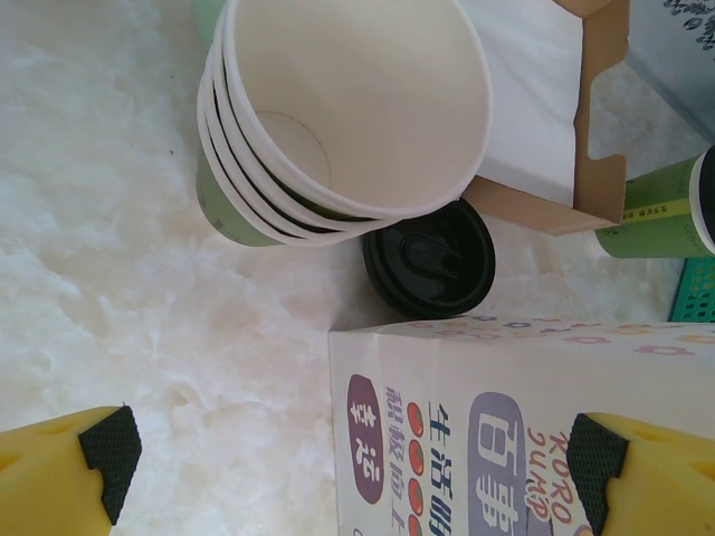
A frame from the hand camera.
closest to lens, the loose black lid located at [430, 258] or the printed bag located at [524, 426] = The printed bag.
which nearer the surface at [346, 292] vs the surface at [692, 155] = The surface at [346, 292].
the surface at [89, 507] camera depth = 3.1 in.
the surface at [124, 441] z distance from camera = 3.6 in.
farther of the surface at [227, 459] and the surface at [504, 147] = The surface at [504, 147].
